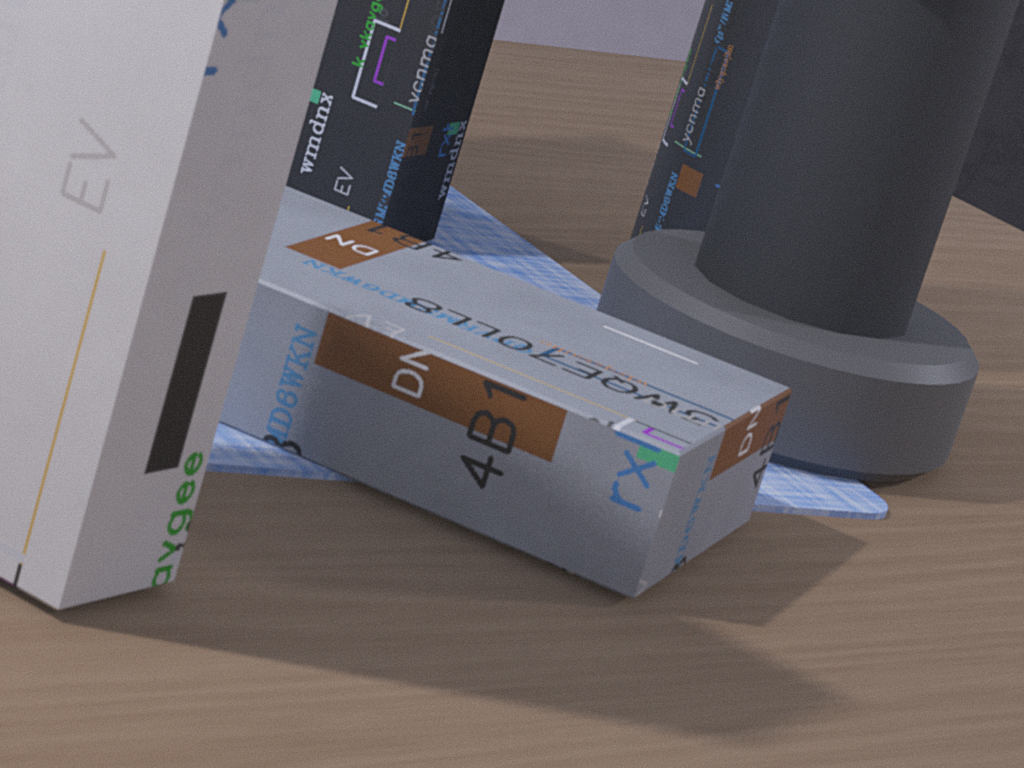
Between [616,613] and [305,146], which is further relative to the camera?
[305,146]

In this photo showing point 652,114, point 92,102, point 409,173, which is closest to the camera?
point 92,102

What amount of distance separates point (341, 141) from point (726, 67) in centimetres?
11.7

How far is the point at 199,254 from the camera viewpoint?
64.3cm

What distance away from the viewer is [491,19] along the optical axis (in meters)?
0.98

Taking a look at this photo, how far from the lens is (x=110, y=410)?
0.64 m

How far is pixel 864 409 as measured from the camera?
34.84 inches

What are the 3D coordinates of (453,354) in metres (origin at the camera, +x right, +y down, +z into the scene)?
(-0.014, -0.007, 0.766)

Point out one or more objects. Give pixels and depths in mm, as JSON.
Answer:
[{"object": "box", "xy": [496, 401], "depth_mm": 760}]

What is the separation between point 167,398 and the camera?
0.66 m

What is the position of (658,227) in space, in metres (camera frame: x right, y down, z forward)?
(0.045, -0.048, 0.998)

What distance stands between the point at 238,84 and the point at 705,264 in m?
0.31

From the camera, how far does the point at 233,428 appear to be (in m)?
0.79

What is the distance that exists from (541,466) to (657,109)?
1.848 ft

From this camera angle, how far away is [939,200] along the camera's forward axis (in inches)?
35.49

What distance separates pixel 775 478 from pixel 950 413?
0.06 m

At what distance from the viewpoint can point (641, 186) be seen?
1.17 m

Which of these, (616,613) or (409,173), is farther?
(409,173)
